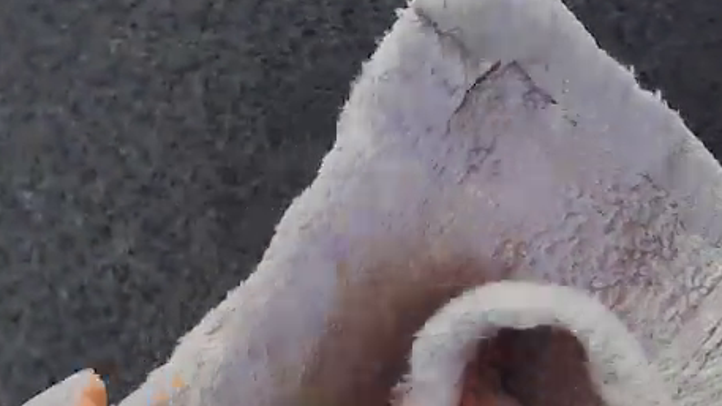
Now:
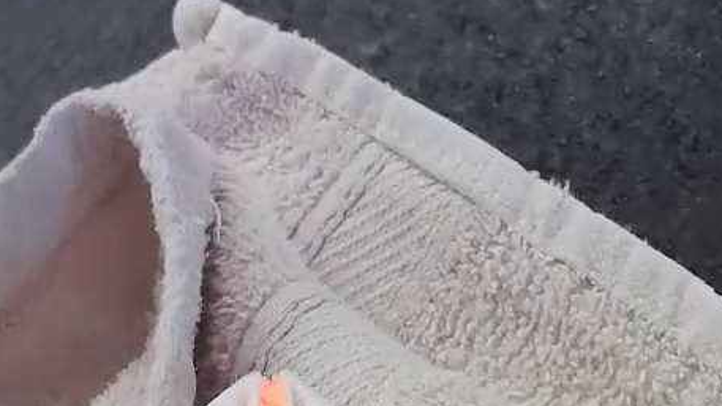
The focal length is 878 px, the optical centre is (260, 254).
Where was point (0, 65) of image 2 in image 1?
out of view
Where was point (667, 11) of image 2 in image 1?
out of view
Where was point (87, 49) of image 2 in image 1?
out of view
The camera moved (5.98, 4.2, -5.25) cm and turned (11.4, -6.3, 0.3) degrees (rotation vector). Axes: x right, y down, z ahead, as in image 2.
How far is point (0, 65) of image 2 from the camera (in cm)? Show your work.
In image 1: out of view, so can't triangulate
Depth ≈ 31.0 cm
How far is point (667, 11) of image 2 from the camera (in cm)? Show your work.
In image 1: out of view, so can't triangulate
Depth ≈ 14.9 cm
